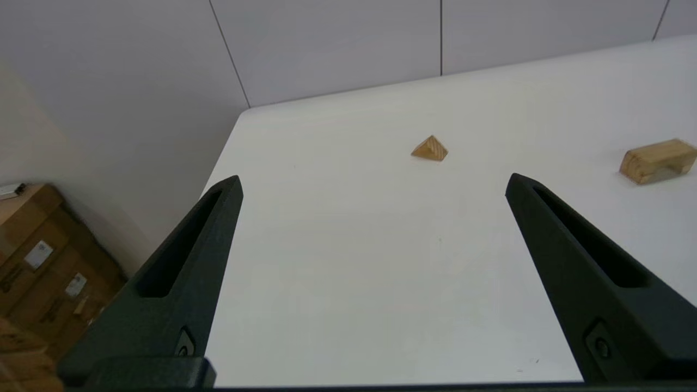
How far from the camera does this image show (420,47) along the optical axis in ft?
2.178

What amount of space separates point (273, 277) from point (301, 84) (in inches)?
17.95

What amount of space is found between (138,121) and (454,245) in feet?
2.372

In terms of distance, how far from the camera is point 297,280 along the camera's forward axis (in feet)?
1.220

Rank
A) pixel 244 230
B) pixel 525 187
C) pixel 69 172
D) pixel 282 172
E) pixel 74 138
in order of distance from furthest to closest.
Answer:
pixel 69 172 → pixel 74 138 → pixel 282 172 → pixel 244 230 → pixel 525 187

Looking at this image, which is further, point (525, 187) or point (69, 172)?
point (69, 172)

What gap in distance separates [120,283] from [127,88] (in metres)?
0.719

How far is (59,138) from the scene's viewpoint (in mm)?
796

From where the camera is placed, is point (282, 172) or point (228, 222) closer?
point (228, 222)

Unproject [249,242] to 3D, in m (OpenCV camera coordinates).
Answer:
(-0.127, 0.050, 0.426)

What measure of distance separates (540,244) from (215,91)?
0.733 m

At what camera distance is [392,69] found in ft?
2.268

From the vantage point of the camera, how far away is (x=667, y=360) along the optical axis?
0.201ft

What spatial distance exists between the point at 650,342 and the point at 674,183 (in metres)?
0.449

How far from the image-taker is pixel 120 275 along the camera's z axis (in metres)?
1.139

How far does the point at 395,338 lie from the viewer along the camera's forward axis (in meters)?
0.307

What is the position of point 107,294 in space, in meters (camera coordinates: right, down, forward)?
(-0.760, 0.290, 1.074)

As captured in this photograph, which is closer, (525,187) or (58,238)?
(525,187)

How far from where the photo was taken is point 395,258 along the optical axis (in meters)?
0.373

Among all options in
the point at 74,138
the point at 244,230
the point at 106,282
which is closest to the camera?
the point at 244,230

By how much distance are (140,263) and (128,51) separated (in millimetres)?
710

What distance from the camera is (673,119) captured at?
1.569ft

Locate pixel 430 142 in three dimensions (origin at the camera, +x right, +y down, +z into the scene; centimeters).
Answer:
(10.8, -8.1, 49.3)
